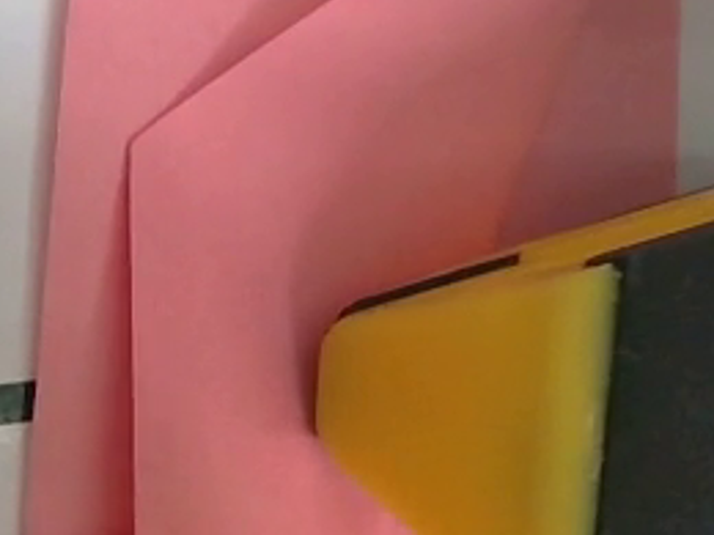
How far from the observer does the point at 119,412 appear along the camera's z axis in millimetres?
112

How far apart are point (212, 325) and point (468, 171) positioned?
0.136 feet

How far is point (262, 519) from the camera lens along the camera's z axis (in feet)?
0.40

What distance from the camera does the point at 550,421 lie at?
9.4cm

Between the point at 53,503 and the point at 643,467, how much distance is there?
5.7 cm

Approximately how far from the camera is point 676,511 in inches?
3.59

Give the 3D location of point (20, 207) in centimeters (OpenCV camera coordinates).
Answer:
(-3.3, -0.6, 10.8)

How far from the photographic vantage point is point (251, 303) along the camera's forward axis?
12.2 centimetres

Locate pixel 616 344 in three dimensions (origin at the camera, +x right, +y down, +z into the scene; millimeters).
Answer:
(22, 7, 92)

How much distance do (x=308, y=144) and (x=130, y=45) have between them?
2.3 cm

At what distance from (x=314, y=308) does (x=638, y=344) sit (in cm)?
4.5

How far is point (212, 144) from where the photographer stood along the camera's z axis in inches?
4.74

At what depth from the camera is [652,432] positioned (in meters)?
0.09

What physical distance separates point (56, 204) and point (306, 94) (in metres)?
0.03

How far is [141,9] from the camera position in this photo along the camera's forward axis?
11.7 centimetres

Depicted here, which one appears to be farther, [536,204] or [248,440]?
[536,204]

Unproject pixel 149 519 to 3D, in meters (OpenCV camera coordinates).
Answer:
(-0.022, 0.027, 0.113)

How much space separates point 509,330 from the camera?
9.7 centimetres

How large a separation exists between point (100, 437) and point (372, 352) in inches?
1.15
